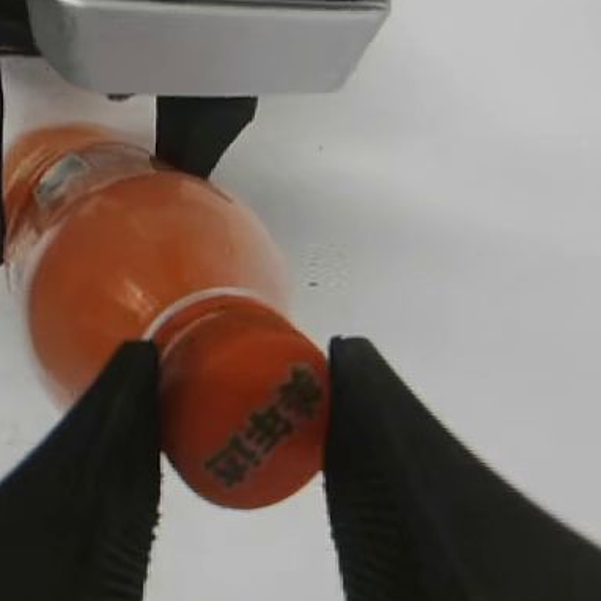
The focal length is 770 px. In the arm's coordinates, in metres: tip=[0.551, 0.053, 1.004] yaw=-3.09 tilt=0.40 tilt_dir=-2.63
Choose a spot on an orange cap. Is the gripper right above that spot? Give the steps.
Orange cap: pixel (252, 419)
Spot straight below the gripper: (246, 401)
Error right in the image ≈ -0.002 m
Error up in the image ≈ 0.001 m
Image right, in the arm's axes = (cos(yaw), sin(yaw)) = (cos(-3.09), sin(-3.09)) = (-0.999, -0.052)
Image up, in the arm's axes = (-sin(yaw), cos(yaw)) = (0.052, -0.999)
Move = error right × image right + error up × image up = -0.002 × (-0.999, -0.052) + 0.001 × (0.052, -0.999) = (0.002, -0.001) m
Target = tip + move = (0.551, 0.053) + (0.002, -0.001) = (0.553, 0.052) m
Distance to move = √(0.002² + (-0.001)²) = 0.002 m
Lined up (within 0.02 m)? 0.002 < 0.02, so yes
